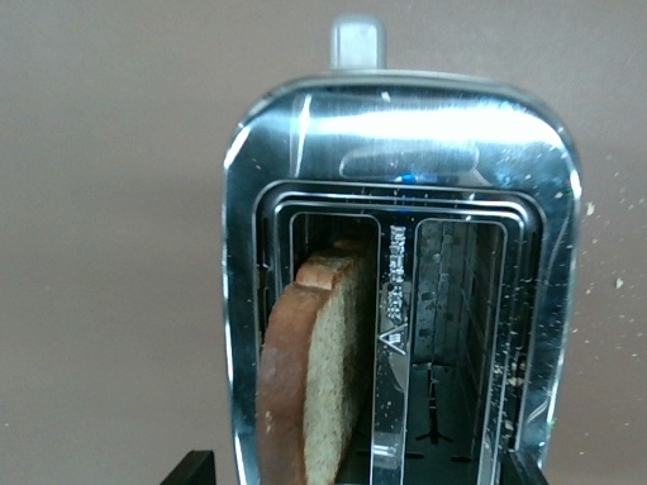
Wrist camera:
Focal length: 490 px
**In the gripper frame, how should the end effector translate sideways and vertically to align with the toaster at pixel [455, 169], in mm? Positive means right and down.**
+35, -101

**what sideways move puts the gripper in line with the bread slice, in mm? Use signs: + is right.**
-19

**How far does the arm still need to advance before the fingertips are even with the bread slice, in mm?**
25

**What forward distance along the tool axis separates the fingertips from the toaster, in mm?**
36

